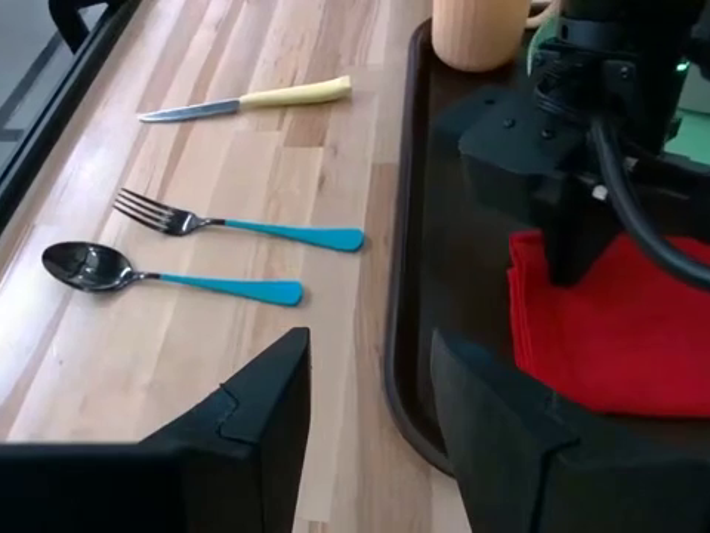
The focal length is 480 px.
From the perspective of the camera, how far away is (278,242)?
0.370 meters

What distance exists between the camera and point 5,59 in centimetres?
210.9

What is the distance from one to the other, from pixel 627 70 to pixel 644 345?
0.171m

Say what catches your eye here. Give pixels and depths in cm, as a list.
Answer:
- tray [450, 267]: 34.2 cm

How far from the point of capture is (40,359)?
12.96 inches

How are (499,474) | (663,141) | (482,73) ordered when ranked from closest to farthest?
(499,474), (663,141), (482,73)

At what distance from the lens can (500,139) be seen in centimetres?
21.3

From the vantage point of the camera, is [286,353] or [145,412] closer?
[286,353]

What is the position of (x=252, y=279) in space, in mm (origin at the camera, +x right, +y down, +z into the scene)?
(-76, 9, 353)

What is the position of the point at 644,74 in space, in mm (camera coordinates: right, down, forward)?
(120, -79, 202)

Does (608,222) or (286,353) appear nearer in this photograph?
(286,353)

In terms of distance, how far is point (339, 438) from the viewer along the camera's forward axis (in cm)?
28.5

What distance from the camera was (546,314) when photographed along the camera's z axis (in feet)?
1.007

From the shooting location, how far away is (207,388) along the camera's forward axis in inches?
12.14

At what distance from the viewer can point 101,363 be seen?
12.76 inches

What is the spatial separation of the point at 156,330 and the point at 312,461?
0.147 meters

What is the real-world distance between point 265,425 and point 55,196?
0.447 m

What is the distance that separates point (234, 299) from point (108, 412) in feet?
0.361
